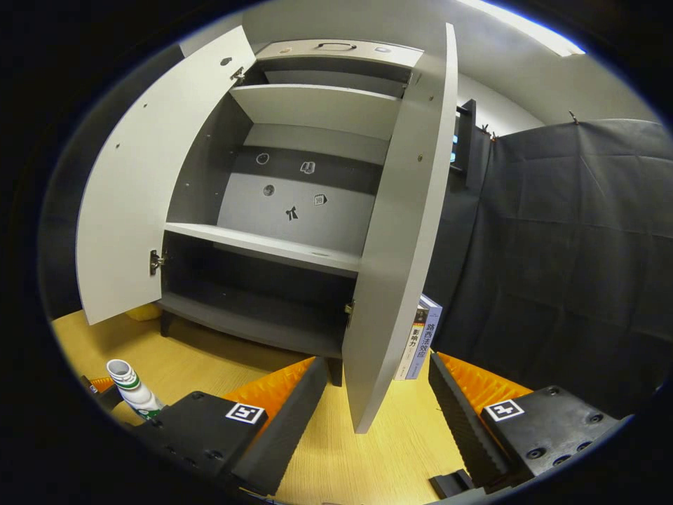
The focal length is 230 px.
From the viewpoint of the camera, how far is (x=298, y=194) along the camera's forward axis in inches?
25.93

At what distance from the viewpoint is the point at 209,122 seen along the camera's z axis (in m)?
0.420

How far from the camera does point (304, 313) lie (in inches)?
24.97

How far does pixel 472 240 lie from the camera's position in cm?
111.8

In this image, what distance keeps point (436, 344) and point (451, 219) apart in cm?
89.6

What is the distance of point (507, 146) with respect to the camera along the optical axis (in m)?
0.918

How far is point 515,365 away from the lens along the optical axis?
2.144ft

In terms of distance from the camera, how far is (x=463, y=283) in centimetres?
113.3

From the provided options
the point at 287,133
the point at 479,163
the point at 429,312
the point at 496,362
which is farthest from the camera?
the point at 479,163

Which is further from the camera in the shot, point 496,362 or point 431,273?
point 431,273

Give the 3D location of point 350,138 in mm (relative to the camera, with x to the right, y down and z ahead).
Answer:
(32, -417, 639)

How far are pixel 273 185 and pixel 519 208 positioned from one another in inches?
44.03

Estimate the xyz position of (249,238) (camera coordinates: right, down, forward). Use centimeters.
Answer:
(-20.0, -3.5, 48.3)

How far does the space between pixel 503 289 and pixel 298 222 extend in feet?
3.249

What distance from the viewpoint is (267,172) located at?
0.653 m

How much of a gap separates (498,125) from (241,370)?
6.801 ft

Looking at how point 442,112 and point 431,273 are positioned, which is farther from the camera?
point 431,273
